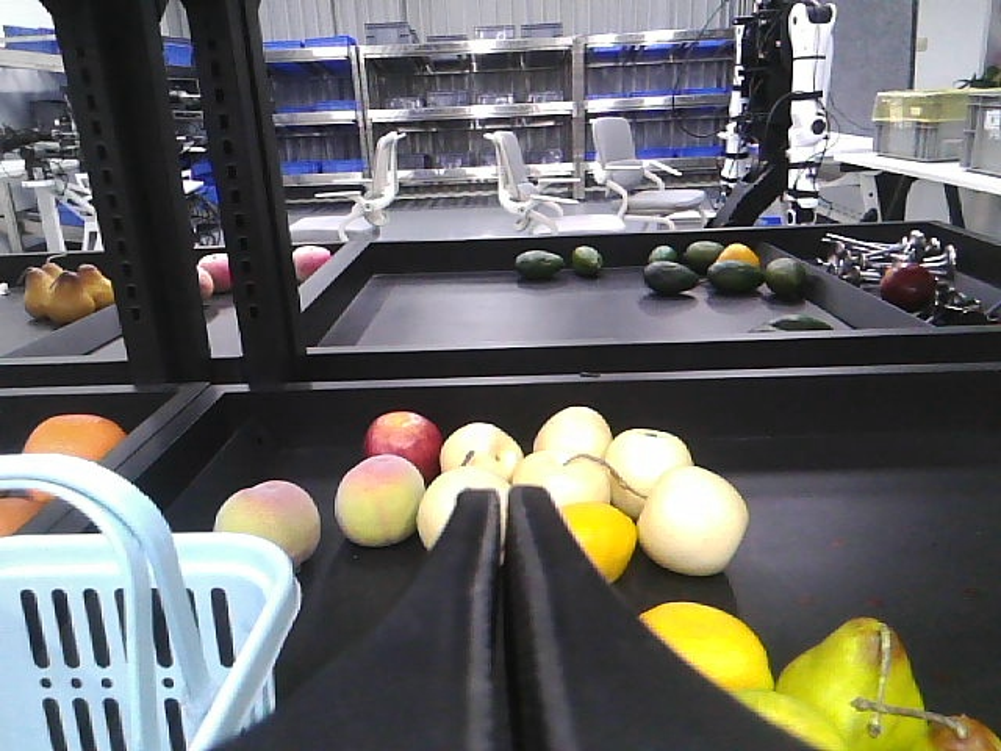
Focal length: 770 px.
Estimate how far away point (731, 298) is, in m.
1.328
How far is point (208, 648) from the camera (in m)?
0.397
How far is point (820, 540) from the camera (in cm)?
63.3
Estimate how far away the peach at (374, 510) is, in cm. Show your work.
Real size: about 7.6 cm
Edges: (367, 544), (388, 455)
Apparent size = sqrt((388 - 367)^2 + (544 - 455)^2) = 91 px
Depth = focal length * real size / apparent size = 770 * 7.6 / 91 = 64.3 cm
